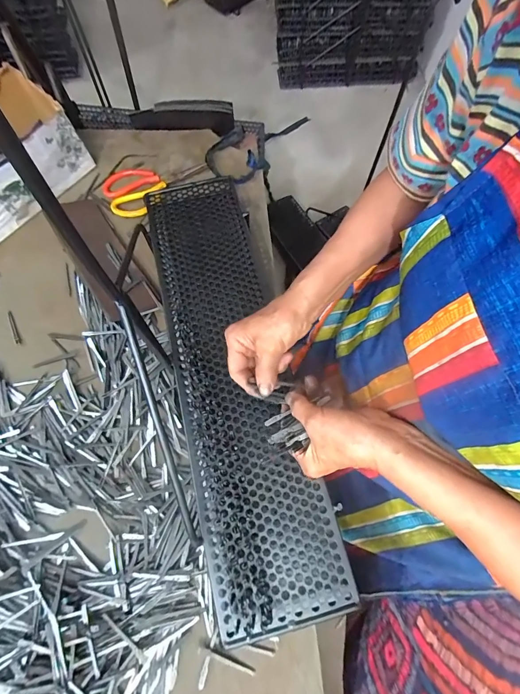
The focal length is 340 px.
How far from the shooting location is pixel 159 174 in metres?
0.636

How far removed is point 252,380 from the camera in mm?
373

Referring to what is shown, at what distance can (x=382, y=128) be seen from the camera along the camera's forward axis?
4.478 ft

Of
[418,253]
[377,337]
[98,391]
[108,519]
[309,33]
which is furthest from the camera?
[309,33]

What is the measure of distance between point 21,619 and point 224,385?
1.102ft

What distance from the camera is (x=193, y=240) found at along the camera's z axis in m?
0.511

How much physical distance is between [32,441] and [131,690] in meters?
0.311

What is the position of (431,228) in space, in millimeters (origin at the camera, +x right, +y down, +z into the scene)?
(133, -92, 264)

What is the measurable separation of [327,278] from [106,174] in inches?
20.68

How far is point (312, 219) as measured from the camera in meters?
1.188

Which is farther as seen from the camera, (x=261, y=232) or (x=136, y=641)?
(x=261, y=232)

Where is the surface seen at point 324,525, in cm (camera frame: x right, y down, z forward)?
(7.0, 19.3, 36.8)

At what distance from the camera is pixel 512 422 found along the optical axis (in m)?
0.211

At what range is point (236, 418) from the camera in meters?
0.406

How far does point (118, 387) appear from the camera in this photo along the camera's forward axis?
0.487 meters

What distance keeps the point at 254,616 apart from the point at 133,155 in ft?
2.465

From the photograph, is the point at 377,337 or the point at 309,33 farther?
the point at 309,33

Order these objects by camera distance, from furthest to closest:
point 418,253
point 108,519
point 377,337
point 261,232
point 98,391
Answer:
1. point 261,232
2. point 98,391
3. point 108,519
4. point 377,337
5. point 418,253

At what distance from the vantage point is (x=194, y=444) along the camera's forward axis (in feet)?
1.307

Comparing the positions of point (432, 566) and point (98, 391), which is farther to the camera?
point (98, 391)

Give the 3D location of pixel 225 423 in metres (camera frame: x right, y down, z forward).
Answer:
(-0.041, 0.091, 0.404)

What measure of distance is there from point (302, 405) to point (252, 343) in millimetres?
83

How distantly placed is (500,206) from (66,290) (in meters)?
0.579
